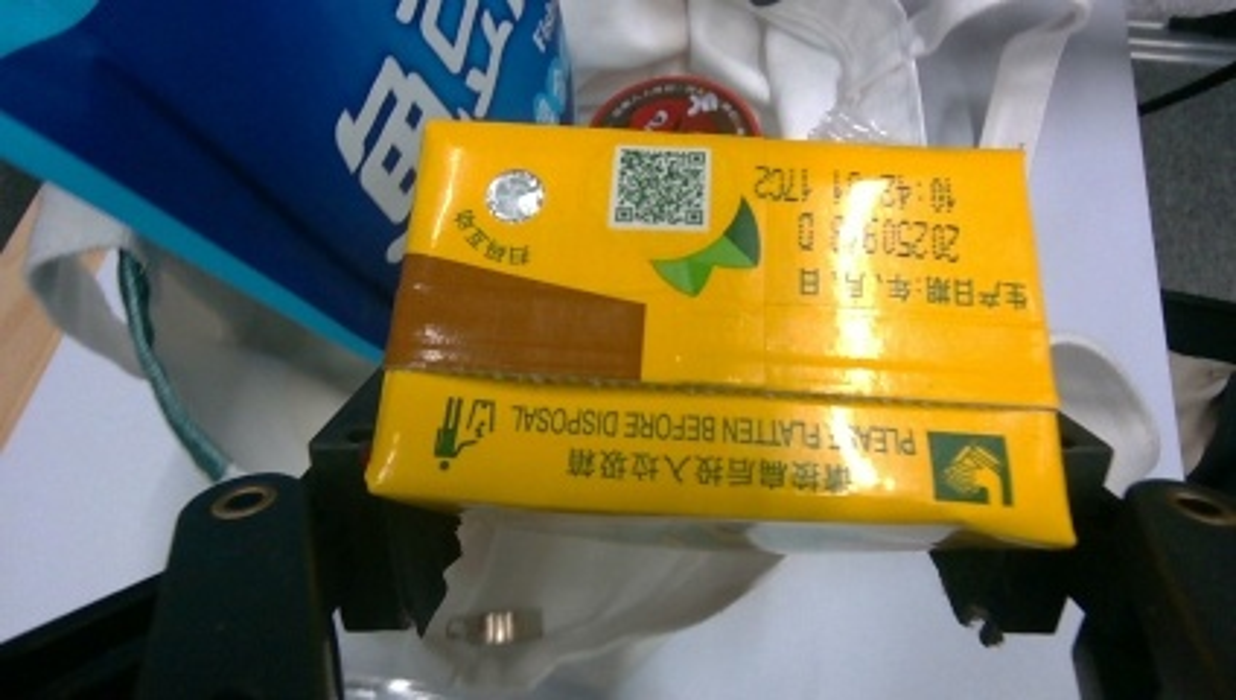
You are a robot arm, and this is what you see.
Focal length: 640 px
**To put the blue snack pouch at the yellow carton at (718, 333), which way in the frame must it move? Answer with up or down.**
Down

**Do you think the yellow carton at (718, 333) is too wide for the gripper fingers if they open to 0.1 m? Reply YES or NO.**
NO

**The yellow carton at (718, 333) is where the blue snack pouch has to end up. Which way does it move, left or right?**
Right

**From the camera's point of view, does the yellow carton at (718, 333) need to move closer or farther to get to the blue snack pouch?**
Farther

